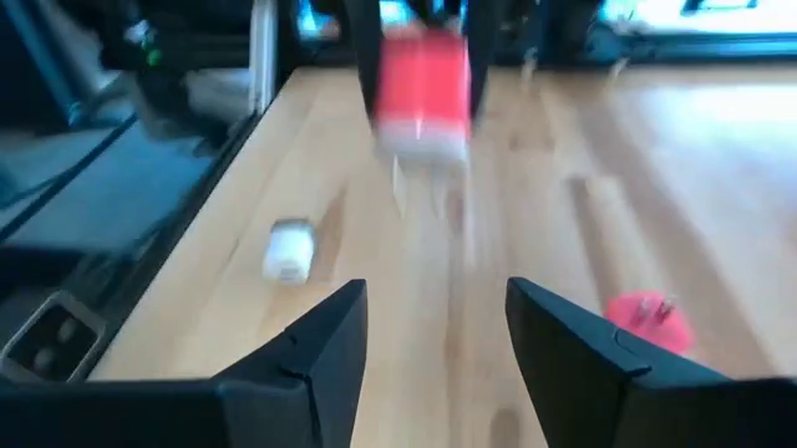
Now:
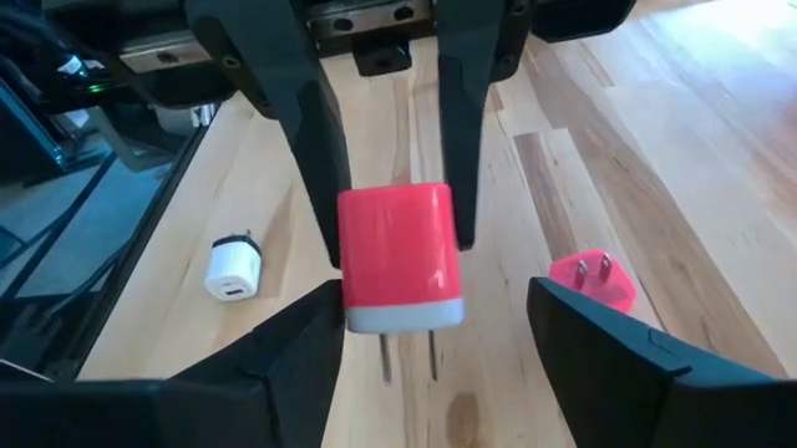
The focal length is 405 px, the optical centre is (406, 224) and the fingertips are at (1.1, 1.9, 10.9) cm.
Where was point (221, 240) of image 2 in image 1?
[279, 221]
